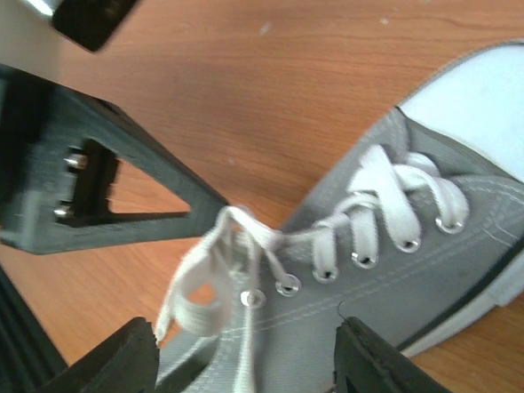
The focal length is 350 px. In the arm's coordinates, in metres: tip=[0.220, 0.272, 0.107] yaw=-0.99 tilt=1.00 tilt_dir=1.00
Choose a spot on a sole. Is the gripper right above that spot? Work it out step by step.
Sole: at (507, 286)
Spot straight below the gripper: (320, 348)
Error right in the picture: about 0.068 m
Error up in the picture: about 0.021 m
Picture right, in the arm's axes = (cos(yaw), sin(yaw)) = (cos(-0.99), sin(-0.99)) = (0.549, -0.836)
Picture up, in the arm's axes = (-sin(yaw), cos(yaw)) = (0.836, 0.549)
Move = error right * picture right + error up * picture up = 0.068 * (0.549, -0.836) + 0.021 * (0.836, 0.549) = (0.055, -0.045) m
Goal = tip + move = (0.220, 0.272) + (0.055, -0.045) = (0.275, 0.227) m
Distance to move = sqrt(0.055^2 + (-0.045)^2) = 0.071 m
Lined up (within 0.02 m)? 0.071 >= 0.02, so no
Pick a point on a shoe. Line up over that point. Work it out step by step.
Shoe: at (404, 240)
Spot straight below the gripper: (320, 348)
Error right in the picture: about 0.039 m
Error up in the picture: about 0.037 m
Picture right, in the arm's axes = (cos(yaw), sin(yaw)) = (cos(-0.99), sin(-0.99)) = (0.549, -0.836)
Picture up, in the arm's axes = (-sin(yaw), cos(yaw)) = (0.836, 0.549)
Move = error right * picture right + error up * picture up = 0.039 * (0.549, -0.836) + 0.037 * (0.836, 0.549) = (0.052, -0.012) m
Goal = tip + move = (0.220, 0.272) + (0.052, -0.012) = (0.272, 0.260) m
Distance to move = sqrt(0.052^2 + (-0.012)^2) = 0.053 m
Already lined up (within 0.02 m)? 0.053 >= 0.02, so no
